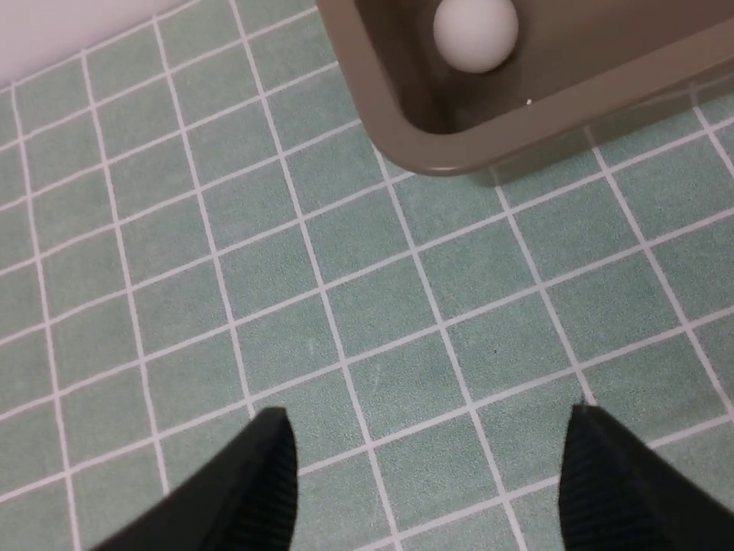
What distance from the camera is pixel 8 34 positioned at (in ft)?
1.342

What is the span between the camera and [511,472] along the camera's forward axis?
0.910 feet

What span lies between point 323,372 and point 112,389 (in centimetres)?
10.6

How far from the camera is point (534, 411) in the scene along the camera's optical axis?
28.3 centimetres

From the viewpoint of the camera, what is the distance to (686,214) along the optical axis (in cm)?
29.1

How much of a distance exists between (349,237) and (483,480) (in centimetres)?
12.8

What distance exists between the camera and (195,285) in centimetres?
34.8

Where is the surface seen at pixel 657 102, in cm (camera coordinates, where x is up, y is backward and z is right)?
(7.2, -28.2, 12.1)

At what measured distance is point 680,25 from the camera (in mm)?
317

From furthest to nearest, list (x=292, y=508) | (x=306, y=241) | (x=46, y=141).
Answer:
1. (x=46, y=141)
2. (x=306, y=241)
3. (x=292, y=508)

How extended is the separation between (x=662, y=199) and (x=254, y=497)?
0.256 metres

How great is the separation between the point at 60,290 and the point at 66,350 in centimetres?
3.4

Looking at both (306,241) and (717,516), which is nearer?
(717,516)

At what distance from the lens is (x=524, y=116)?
22.8cm

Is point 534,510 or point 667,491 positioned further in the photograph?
point 534,510

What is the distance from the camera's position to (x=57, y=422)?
1.131ft

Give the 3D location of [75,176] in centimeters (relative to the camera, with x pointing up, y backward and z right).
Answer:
(5.4, -39.2, -15.9)

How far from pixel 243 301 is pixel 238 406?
5.1 centimetres

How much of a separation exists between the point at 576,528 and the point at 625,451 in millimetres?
19

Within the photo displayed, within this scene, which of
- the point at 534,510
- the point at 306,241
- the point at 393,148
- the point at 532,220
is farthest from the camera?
the point at 306,241

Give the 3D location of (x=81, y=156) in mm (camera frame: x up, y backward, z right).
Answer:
(66, -396, -157)

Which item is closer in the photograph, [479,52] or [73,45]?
[479,52]

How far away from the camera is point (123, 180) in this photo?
15.04 inches
